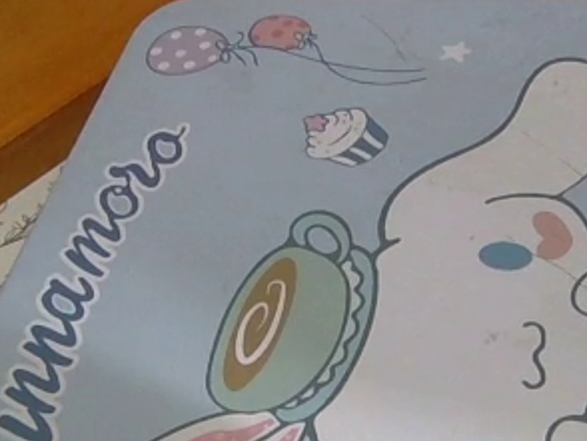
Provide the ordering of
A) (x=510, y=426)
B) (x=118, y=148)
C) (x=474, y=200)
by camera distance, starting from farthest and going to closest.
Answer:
(x=118, y=148), (x=474, y=200), (x=510, y=426)

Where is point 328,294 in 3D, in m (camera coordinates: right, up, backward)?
(0.006, -0.012, -0.122)

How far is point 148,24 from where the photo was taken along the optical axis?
0.579ft

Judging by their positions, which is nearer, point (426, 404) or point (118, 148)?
point (426, 404)

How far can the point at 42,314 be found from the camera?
0.428 feet

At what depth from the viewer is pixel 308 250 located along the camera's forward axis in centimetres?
12.8

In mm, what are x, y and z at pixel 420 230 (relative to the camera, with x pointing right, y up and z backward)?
(21, -2, -126)

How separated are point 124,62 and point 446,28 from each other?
0.218 feet

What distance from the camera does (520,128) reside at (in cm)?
13.6

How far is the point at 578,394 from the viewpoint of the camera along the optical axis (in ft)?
0.34

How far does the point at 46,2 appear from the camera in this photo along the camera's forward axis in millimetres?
303

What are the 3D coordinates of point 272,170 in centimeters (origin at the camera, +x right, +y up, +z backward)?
(-0.3, 0.9, -14.1)

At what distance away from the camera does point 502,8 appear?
0.517 feet

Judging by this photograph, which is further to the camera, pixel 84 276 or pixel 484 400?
pixel 84 276

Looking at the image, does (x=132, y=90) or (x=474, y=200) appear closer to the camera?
(x=474, y=200)

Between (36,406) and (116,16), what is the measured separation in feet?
0.65

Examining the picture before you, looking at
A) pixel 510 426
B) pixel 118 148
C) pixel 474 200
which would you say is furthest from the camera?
pixel 118 148

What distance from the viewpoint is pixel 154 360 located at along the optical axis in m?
0.12

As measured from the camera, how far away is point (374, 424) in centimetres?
10.6

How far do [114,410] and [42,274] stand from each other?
32 mm

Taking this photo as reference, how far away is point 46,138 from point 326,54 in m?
0.14

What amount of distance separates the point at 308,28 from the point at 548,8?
4.9 cm

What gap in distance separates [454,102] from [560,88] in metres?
0.02
